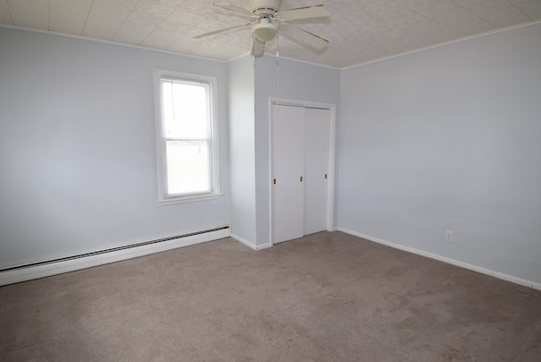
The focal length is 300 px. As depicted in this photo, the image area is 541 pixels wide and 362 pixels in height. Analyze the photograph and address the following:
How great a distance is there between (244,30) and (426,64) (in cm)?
219

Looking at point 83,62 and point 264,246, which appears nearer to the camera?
point 83,62

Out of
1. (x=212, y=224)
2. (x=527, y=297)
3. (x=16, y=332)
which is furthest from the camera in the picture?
(x=212, y=224)

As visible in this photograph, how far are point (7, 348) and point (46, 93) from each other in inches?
91.4

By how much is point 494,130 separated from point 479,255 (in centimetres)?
136

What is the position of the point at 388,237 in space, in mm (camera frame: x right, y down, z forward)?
(1638, 774, 4152)

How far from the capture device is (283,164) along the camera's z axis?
4200 millimetres

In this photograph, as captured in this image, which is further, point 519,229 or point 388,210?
point 388,210

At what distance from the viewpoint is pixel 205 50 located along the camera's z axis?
3660 millimetres

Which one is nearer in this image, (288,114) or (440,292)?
(440,292)

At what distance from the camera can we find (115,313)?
2576 mm

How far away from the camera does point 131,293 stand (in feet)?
9.50

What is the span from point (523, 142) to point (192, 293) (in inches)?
138

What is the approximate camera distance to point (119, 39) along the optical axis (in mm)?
3297

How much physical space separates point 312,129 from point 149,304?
3073 millimetres

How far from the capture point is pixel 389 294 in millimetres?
2852

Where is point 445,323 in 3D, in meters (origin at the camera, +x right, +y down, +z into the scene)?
(1.41, 1.14, 2.41)

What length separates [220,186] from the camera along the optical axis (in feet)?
14.3

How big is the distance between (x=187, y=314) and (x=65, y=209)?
1.88m

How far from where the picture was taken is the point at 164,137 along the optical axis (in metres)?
3.82

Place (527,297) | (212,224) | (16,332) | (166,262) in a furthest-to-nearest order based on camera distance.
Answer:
(212,224) > (166,262) > (527,297) > (16,332)

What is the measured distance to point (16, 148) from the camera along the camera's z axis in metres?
2.99

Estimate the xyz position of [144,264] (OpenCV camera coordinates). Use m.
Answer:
(-1.48, 0.98, 3.54)
